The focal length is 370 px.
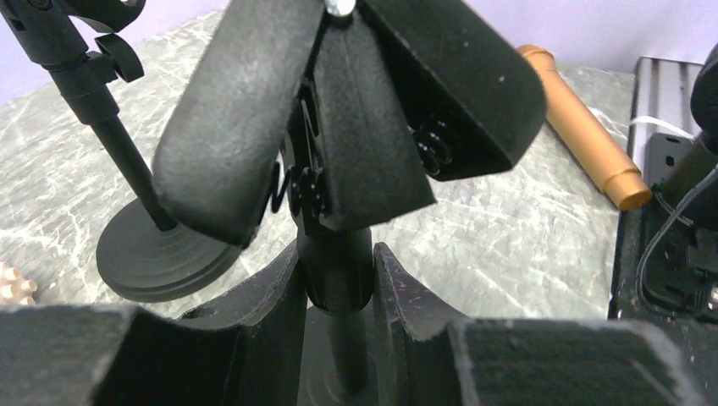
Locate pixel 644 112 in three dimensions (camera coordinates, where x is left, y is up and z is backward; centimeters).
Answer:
(-30.7, 9.9, -38.7)

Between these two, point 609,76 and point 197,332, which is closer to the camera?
point 197,332

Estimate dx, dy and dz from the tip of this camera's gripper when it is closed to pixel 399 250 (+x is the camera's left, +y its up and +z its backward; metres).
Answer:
(-0.038, -0.017, -0.132)

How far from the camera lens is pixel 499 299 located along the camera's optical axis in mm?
248

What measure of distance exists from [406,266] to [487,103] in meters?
0.209

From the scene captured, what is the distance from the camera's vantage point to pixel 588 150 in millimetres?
317

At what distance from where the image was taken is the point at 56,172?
0.370 meters

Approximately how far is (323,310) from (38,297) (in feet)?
0.873

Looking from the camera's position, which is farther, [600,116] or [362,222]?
[600,116]

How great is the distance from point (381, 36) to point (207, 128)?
38 millimetres

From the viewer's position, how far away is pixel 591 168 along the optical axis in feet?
1.025

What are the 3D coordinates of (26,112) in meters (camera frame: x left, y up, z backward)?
(0.417, 0.116, -0.455)

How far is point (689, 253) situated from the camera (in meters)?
0.245

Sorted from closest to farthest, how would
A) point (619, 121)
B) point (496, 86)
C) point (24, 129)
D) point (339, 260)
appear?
1. point (496, 86)
2. point (339, 260)
3. point (619, 121)
4. point (24, 129)

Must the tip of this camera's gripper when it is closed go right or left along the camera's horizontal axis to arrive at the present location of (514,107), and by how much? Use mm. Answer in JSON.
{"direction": "right", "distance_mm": 37}

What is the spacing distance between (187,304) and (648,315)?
0.307 m

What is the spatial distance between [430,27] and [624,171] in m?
0.295

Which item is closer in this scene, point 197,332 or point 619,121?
point 197,332

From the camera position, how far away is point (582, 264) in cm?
26.4

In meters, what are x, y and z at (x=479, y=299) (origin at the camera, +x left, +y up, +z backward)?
(-0.083, -0.064, -0.249)

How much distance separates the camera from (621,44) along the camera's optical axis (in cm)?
47.6

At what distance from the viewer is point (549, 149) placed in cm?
35.6

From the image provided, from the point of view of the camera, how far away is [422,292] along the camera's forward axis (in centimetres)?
9.3

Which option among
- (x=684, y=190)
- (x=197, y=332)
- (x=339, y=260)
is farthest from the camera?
(x=684, y=190)

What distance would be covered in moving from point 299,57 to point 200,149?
25mm

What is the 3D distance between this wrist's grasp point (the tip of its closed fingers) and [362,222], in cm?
7.7

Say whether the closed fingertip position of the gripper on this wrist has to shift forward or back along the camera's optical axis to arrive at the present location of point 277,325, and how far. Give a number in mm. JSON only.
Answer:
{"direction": "back", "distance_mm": 69}
